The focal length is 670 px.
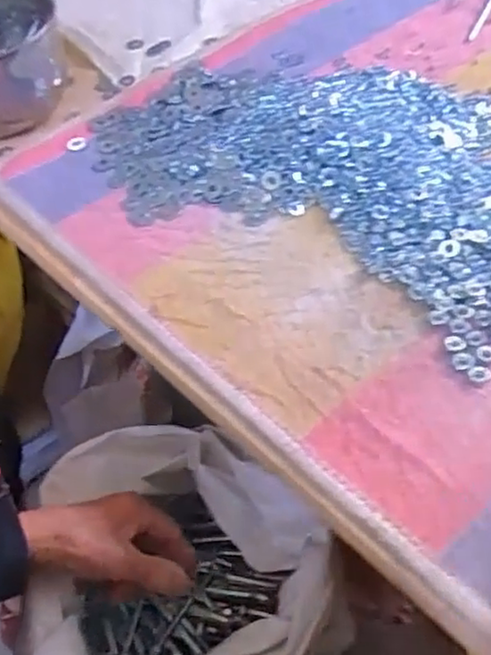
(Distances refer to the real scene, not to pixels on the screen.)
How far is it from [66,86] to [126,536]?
47.7 centimetres

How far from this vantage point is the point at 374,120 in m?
0.599

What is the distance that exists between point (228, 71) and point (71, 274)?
30.4 cm

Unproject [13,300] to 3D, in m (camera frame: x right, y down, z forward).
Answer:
(-0.235, -0.026, 0.673)

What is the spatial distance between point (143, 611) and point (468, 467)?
0.338 metres

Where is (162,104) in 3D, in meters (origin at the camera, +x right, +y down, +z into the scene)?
(-0.083, -0.220, 0.676)

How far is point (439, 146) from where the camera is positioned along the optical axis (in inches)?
23.86

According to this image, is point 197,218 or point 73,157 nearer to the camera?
point 197,218

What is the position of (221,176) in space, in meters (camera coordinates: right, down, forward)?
(-0.022, -0.133, 0.598)

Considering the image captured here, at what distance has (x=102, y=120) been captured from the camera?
2.209 ft

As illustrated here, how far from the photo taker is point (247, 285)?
0.526 meters

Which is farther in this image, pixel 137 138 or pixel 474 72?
pixel 474 72

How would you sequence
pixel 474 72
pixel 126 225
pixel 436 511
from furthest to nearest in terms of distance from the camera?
pixel 474 72 → pixel 126 225 → pixel 436 511

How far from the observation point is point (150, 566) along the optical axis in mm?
481

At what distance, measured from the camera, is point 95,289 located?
0.532 m

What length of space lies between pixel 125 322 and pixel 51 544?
0.559 ft

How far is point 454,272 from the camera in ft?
1.710

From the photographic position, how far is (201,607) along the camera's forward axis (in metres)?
0.597

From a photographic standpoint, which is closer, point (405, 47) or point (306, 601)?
point (306, 601)

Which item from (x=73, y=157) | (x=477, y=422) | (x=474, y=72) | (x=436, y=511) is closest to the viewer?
(x=436, y=511)

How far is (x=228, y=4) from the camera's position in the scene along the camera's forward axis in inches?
32.25

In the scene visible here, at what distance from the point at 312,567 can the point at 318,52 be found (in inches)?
21.66

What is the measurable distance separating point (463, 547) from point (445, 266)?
22.5 cm
